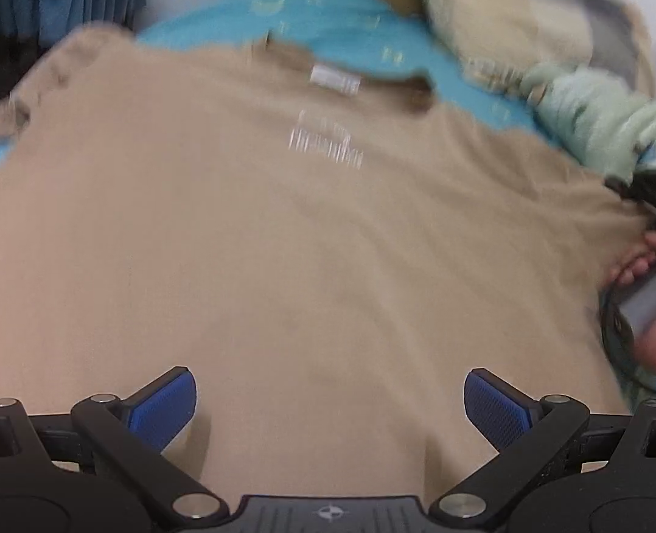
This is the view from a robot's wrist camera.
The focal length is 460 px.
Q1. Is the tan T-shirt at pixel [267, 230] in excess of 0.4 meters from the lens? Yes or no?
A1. no

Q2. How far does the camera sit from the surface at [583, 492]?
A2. Roughly 5.7 centimeters from the viewpoint.

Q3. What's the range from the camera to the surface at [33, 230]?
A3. It's roughly 22.0 centimeters from the lens.

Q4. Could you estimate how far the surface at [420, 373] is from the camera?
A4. It's roughly 23.3 centimeters from the lens.

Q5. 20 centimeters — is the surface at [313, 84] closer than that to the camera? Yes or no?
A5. no

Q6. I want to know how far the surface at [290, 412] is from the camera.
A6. Somewhere near 19.7 centimeters.

